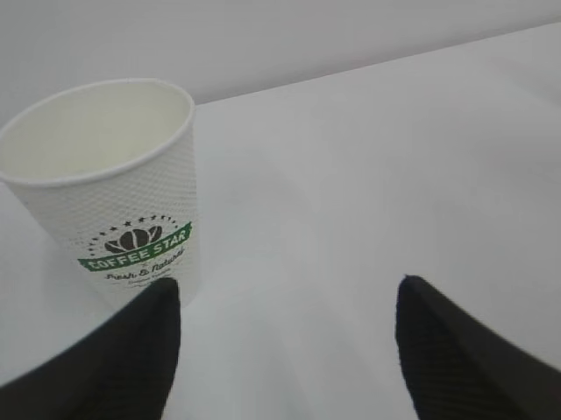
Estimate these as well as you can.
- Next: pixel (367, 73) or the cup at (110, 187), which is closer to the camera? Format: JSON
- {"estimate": "cup at (110, 187)"}
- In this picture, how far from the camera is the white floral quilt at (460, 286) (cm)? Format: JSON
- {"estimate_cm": null}
